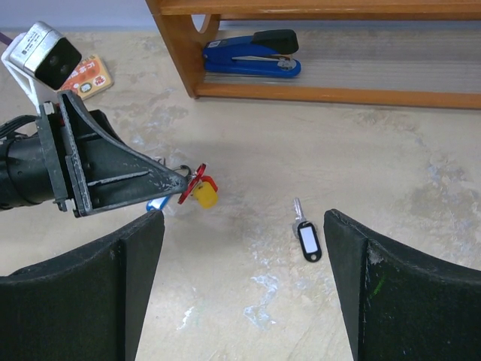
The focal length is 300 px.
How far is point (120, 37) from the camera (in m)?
0.559
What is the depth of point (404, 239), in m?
0.344
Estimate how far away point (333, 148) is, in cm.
40.5
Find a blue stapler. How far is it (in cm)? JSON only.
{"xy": [263, 53], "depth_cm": 43.0}
